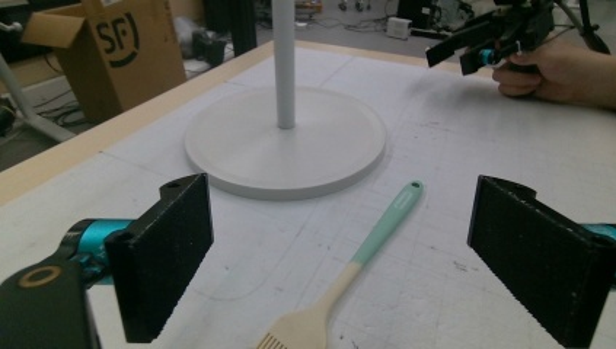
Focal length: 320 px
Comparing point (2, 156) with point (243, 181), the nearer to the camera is point (243, 181).
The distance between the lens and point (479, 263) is 21.3 centimeters.
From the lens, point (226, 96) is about 39.1 centimeters away.
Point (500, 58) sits 33.3 centimeters from the camera.
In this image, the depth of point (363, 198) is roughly 26.4 centimeters.
